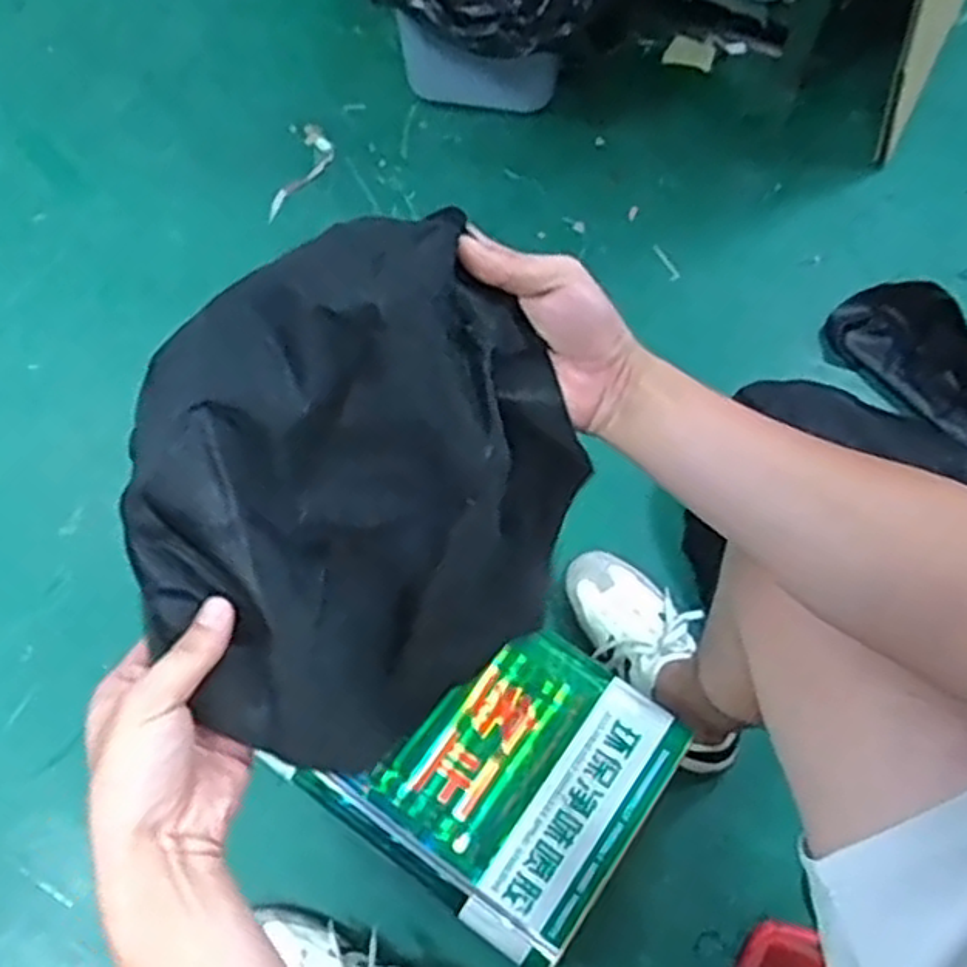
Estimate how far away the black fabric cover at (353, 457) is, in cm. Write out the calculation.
Endpoints: (144, 625), (553, 368)
Actual size ≈ 28.0 cm
Apparent size = √((553 − 144)² + (625 − 368)²) = 483 px
Focal length ≈ 940 px
Distance from the camera = focal length × actual size ÷ apparent size = 940 × 28.0 ÷ 483 = 54.5 cm
